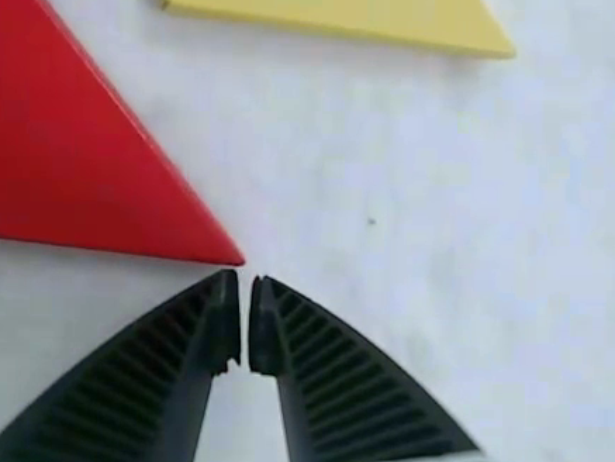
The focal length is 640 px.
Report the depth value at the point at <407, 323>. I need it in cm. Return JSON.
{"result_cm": 14.9}
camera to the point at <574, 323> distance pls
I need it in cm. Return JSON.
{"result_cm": 15.8}
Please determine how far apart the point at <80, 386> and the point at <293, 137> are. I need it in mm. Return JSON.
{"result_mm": 66}
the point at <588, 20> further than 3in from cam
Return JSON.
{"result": true}
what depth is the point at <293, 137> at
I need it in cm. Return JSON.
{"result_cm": 13.4}
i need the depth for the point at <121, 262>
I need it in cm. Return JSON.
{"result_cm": 13.1}
